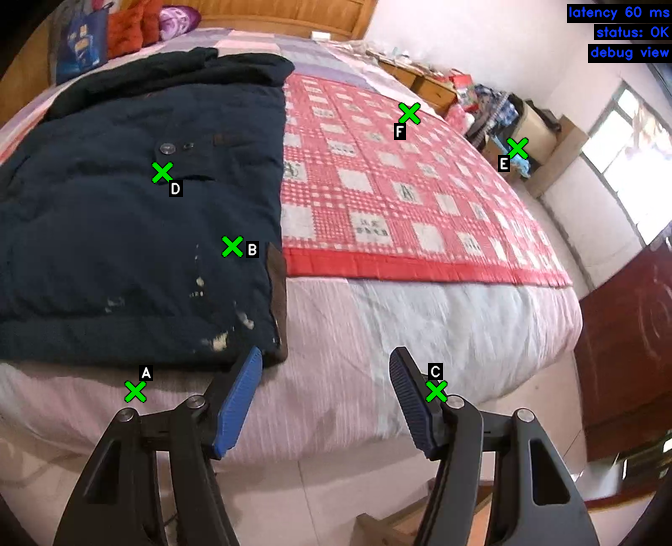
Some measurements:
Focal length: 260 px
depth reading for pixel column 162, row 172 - 18.7 cm.
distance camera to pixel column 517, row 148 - 208.7 cm.
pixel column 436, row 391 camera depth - 8.4 cm.
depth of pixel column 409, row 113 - 59.7 cm.
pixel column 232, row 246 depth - 17.8 cm.
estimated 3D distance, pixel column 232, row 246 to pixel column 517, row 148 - 332.2 cm.
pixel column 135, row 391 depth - 11.5 cm.
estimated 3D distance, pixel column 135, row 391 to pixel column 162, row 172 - 18.8 cm.
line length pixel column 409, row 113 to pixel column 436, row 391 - 76.2 cm.
